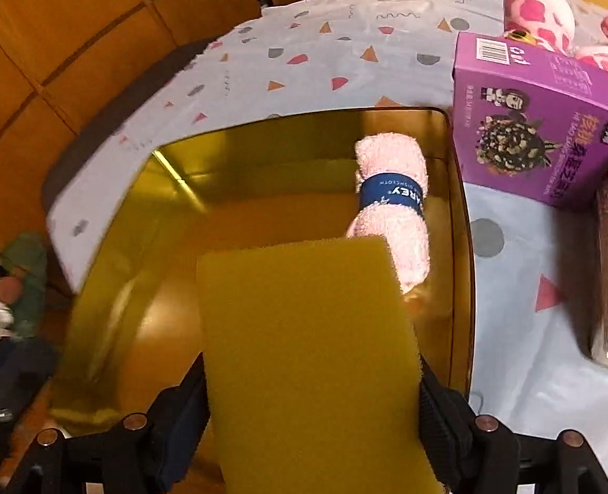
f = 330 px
Prompt: I want to know how far the spot at pixel <81, 217> is from the camera.
Response: 37.9 centimetres.

Prompt: What's the 3D distance the spot at pixel <81, 217> to the spot at pixel <291, 367>?
Response: 43.1 centimetres.

Prompt: Range to the spot at pixel <488, 314>?
Response: 17.1 centimetres.

Prompt: Distance from camera: which is greater, the spot at pixel <332, 329> or the spot at pixel <539, 273>?
Response: The spot at pixel <539, 273>.

